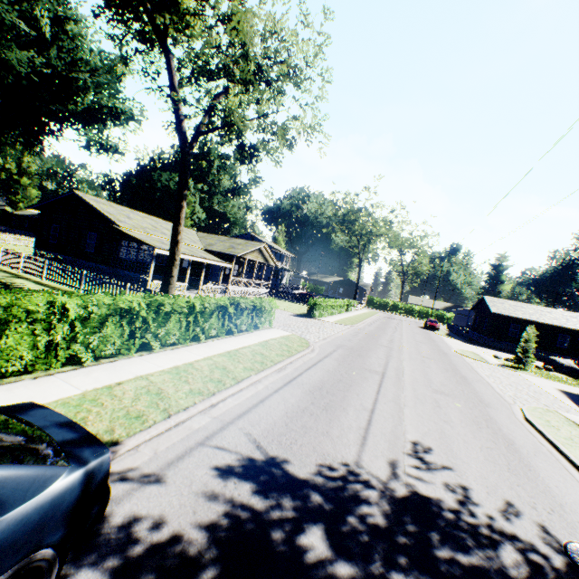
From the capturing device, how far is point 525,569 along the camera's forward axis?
163 inches

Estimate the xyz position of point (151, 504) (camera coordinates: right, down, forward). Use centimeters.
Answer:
(-186, 290, 390)

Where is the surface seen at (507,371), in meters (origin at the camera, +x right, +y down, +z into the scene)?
(15.63, 5.88, 20.80)

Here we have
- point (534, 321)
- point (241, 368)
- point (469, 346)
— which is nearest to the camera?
point (241, 368)

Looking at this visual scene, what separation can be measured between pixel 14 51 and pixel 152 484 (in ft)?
153

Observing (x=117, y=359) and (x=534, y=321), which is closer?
(x=117, y=359)

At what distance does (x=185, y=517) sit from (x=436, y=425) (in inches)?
295

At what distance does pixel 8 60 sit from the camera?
32.9 metres

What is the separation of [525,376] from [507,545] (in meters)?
20.8

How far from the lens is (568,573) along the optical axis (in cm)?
423

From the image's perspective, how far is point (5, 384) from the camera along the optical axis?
579cm

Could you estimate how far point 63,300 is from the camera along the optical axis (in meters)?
6.66

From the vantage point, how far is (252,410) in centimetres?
712

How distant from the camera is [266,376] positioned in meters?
9.61

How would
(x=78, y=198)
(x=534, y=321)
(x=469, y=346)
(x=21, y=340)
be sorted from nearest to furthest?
(x=21, y=340)
(x=78, y=198)
(x=469, y=346)
(x=534, y=321)

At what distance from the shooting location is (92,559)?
309cm

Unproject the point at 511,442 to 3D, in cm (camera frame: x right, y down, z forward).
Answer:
(652, 450, 849)

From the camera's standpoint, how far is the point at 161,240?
26.0 m

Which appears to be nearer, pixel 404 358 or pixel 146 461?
pixel 146 461

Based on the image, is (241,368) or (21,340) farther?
(241,368)

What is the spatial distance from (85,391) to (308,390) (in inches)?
232

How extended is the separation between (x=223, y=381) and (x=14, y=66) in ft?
146

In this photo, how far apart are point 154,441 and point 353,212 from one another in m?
50.6
